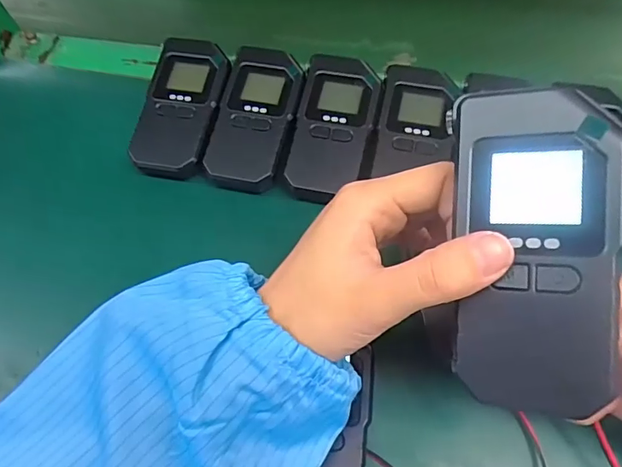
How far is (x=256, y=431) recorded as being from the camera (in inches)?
8.20

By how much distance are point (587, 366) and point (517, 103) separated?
0.098 m

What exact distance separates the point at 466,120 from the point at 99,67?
0.328 meters

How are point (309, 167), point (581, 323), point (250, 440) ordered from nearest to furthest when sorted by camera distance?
point (581, 323)
point (250, 440)
point (309, 167)

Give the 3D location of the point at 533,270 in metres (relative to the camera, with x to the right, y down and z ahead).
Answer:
(0.081, 0.014, 0.176)

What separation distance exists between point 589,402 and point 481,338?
40 millimetres

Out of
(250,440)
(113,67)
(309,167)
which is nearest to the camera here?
(250,440)

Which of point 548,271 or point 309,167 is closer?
point 548,271

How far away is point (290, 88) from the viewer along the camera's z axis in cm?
35.8

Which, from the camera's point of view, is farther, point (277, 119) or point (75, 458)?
point (277, 119)

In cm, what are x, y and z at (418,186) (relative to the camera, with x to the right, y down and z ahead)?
(4.7, -2.1, 20.9)

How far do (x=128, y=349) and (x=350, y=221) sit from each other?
11.4cm

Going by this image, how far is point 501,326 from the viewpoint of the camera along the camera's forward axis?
0.180 meters

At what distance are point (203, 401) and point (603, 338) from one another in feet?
0.497

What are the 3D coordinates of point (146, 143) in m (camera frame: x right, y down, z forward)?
(-0.119, -0.065, 0.350)

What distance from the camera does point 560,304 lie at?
0.172 meters

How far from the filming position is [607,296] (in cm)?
16.5

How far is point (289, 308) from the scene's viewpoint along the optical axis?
0.210 m

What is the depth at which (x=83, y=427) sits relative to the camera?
218 millimetres

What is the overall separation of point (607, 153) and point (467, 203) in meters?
0.050

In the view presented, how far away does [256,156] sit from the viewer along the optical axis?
34.2 cm

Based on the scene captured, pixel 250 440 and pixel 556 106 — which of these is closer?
pixel 556 106

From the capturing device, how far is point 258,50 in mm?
372
